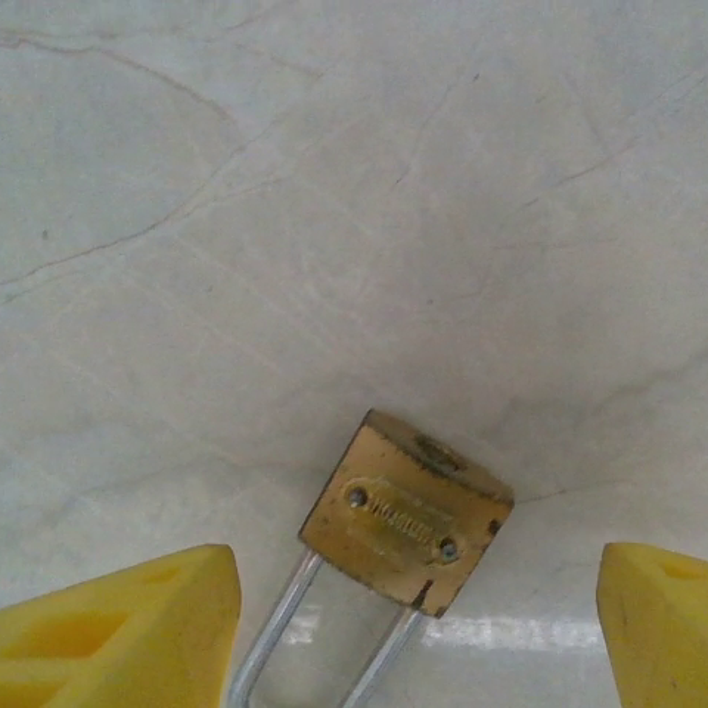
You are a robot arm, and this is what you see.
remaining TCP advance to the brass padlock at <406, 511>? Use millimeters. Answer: 7 mm
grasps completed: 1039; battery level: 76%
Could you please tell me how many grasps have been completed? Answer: 1039 grasps
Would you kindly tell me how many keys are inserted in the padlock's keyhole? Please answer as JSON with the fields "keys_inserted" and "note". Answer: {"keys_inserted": 0, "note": "There is no key in the padlock."}
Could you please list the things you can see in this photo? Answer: A padlock, two gripper fingers and a marble-like surface are in view.
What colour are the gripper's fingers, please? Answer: The gripper's fingers are yellow.
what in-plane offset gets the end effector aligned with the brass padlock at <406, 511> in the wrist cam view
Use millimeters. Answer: 2 mm left, then 7 mm up
